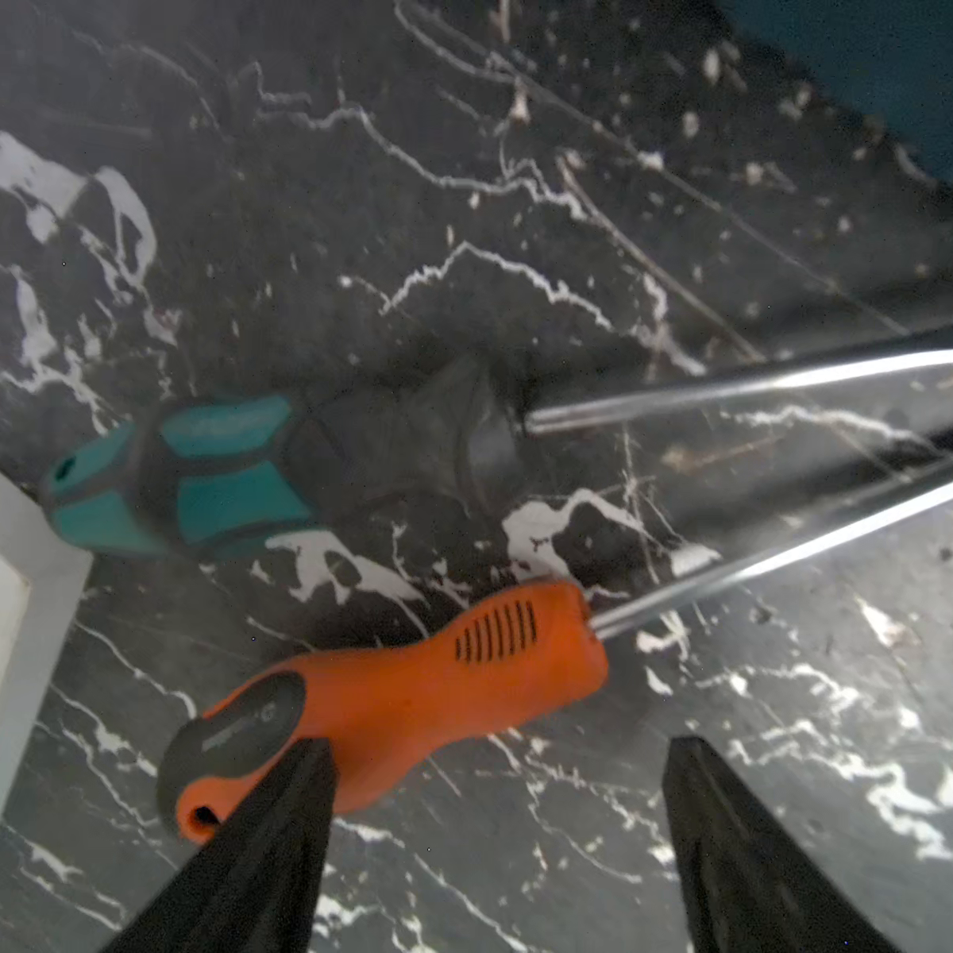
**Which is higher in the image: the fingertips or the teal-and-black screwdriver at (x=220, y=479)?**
The teal-and-black screwdriver at (x=220, y=479) is higher in the image.

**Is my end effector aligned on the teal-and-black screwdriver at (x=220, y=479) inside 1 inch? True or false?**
False

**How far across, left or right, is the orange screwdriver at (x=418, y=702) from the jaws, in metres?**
For the orange screwdriver at (x=418, y=702): 0.015 metres to the left.

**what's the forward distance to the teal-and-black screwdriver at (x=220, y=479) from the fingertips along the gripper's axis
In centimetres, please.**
1.5 centimetres from the fingertips.

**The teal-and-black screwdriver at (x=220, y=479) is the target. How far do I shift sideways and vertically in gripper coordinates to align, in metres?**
In the gripper's frame, pointing the fingers straight at the teal-and-black screwdriver at (x=220, y=479) calls for a shift of 0.047 metres to the left and 0.047 metres up.

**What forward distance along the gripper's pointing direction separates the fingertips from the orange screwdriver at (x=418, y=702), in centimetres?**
Roughly 0.6 centimetres.

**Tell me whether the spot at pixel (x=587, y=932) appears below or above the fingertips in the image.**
In the image, the spot at pixel (x=587, y=932) is below the fingertips.

